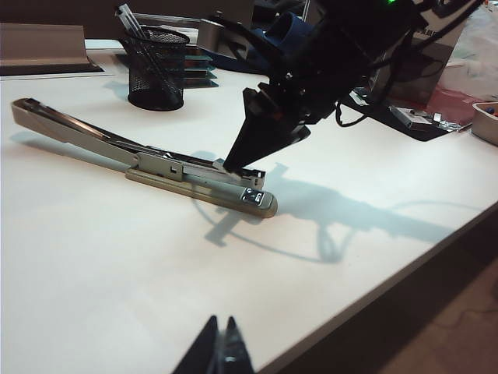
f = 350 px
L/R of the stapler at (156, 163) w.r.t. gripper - Left.
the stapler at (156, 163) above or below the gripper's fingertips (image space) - Above.
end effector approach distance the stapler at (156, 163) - 0.267 m.
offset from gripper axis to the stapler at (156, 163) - Left by 0.096 m, then down by 0.076 m.
